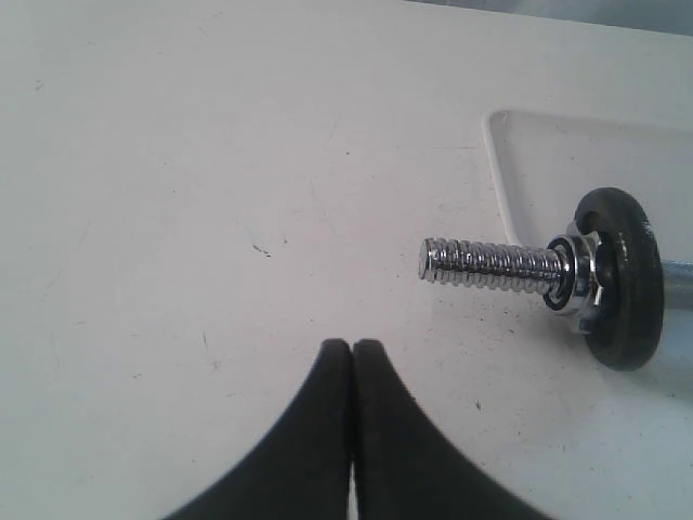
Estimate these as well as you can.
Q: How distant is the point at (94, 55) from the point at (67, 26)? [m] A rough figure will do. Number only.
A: 0.07
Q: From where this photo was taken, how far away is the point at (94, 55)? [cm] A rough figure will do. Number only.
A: 46
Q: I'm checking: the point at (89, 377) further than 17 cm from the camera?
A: Yep.
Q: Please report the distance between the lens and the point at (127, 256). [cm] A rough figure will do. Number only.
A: 29
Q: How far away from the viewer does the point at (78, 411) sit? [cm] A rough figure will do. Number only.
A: 22
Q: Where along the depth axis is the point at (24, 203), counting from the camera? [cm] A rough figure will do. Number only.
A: 31
